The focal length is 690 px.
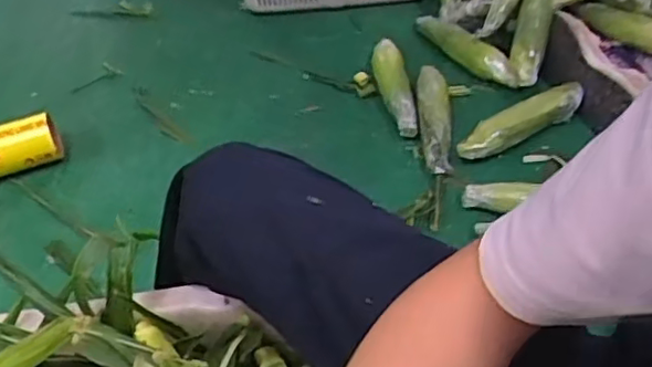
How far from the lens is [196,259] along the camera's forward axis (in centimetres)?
57.7

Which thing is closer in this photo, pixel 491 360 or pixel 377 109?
pixel 491 360

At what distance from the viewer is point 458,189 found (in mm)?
1129

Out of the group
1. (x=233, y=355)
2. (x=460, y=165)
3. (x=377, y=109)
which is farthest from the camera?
(x=377, y=109)

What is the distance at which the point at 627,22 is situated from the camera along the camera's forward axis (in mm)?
1249

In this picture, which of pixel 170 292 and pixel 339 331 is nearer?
pixel 339 331

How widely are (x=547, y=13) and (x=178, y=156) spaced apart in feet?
2.413

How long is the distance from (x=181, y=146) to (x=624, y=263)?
1.058 meters

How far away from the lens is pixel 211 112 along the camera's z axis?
1353 mm

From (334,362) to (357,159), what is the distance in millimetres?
755

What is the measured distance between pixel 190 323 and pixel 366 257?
20.9cm

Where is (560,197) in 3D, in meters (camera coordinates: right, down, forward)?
(0.118, 0.007, 0.350)

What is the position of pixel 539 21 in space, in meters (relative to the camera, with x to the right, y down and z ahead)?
(0.400, -0.303, 1.297)

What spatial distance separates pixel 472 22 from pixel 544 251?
43.98 inches

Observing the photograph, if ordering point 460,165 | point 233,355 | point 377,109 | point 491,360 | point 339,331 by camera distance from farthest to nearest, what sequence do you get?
point 377,109 → point 460,165 → point 233,355 → point 339,331 → point 491,360

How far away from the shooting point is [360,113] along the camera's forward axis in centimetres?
132.5

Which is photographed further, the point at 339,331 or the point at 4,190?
the point at 4,190

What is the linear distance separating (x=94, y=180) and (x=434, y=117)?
638 millimetres

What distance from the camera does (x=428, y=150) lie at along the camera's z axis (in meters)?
1.187

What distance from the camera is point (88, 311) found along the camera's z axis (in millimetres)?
605

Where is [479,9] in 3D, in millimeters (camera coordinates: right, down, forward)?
(305, -347, 1383)

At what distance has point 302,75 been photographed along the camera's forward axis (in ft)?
4.634

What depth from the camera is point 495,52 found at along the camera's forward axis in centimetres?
128.5
